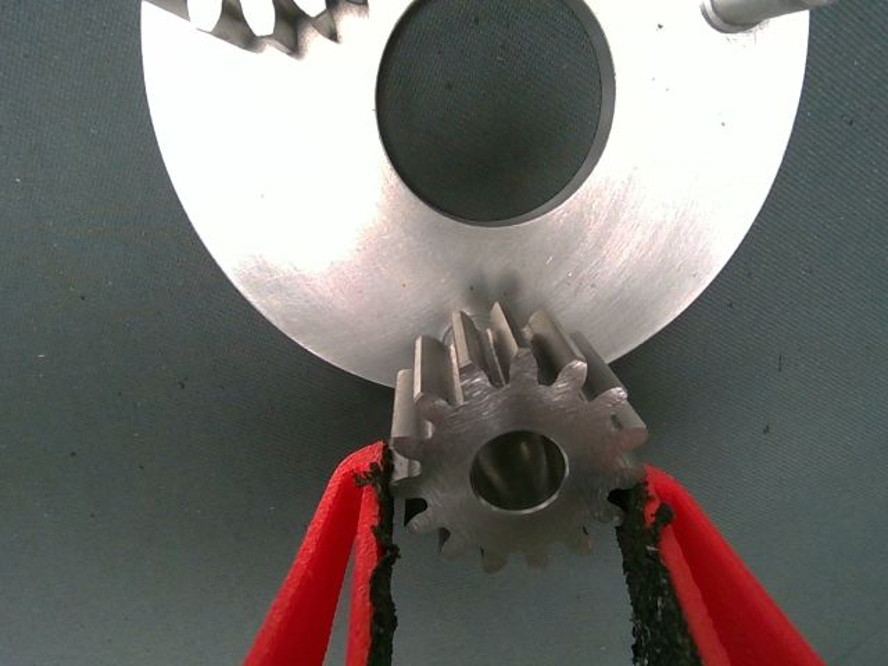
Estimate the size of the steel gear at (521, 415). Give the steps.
Actual size ≈ 4.6 cm
Opposite edges: (505, 562), (532, 316)
Size in the image = √((532 - 505)² + (562 - 316)²) = 247 px
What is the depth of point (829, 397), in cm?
16.2
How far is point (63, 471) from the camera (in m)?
0.136
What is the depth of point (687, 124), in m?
0.116
